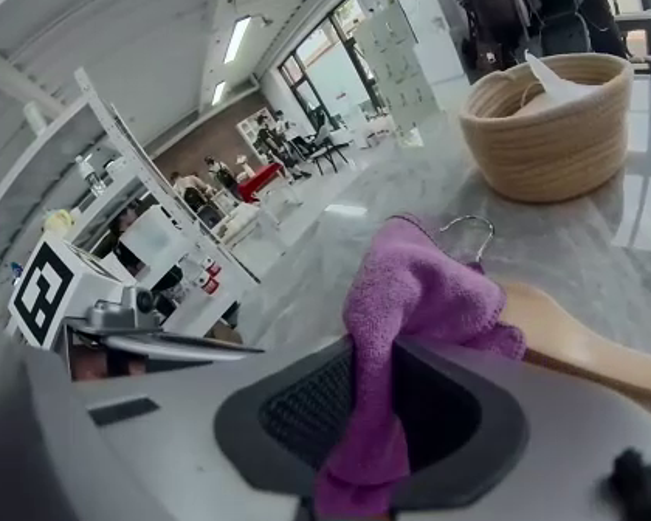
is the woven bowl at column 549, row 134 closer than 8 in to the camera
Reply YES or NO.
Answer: YES
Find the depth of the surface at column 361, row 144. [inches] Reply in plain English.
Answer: The surface at column 361, row 144 has a depth from the camera of 159.1 in.
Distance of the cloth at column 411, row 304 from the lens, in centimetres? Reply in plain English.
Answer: The cloth at column 411, row 304 lies at roughly 9.8 cm from the camera.
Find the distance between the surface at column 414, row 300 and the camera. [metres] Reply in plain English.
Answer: The depth of the surface at column 414, row 300 is 0.098 m.
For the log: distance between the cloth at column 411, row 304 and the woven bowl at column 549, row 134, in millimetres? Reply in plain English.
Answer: The straight-line distance between the cloth at column 411, row 304 and the woven bowl at column 549, row 134 is 156 mm.
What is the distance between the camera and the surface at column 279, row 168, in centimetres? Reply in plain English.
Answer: Measured from the camera, the surface at column 279, row 168 is 342.9 cm away.
